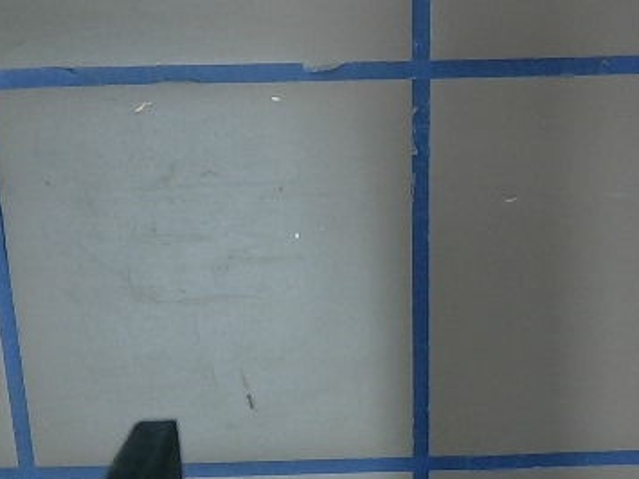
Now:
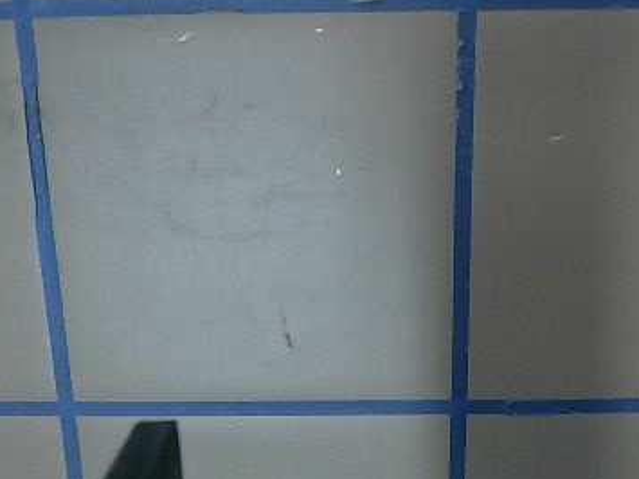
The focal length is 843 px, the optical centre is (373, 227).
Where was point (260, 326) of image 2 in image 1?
[221, 389]
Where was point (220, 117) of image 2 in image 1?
[178, 185]
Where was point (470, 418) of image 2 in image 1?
[432, 475]
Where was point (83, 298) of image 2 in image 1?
[43, 364]
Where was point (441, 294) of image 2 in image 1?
[401, 354]
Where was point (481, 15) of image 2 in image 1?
[434, 83]
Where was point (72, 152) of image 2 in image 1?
[31, 220]
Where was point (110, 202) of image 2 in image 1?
[69, 269]
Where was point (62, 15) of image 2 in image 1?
[18, 86]
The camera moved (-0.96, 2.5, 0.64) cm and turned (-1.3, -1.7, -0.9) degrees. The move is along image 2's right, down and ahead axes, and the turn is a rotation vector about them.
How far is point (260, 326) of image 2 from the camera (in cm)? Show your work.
Match in image 1: (221, 389)
Lens distortion: small
Corrected for the turn = (221, 389) rotated by (1.3, 1.7, 0.9) degrees = (245, 366)
Disparity in y = 366 - 326 = 40 px
Pixels from centre = 366 - 227 = 139 px
Depth = (focal length * move down - pixels from centre * move ahead) / disparity = (843 * 2.5 - 139 * 0.64) / 40 = (2107.5 - 88.96) / 40 = 2018.54 / 40 = 50.5 cm
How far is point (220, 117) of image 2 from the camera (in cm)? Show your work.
Match in image 1: (178, 185)
Lens distortion: small
Corrected for the turn = (178, 185) rotated by (1.3, 1.7, 0.9) degrees = (205, 163)
Disparity in y = 163 - 117 = 46 px
Pixels from centre = 163 - 227 = -64 px
Depth = (focal length * move down - pixels from centre * move ahead) / disparity = (843 * 2.5 - (-64) * 0.64) / 46 = (2107.5 - (-40.96)) / 46 = 2148.46 / 46 = 46.7 cm
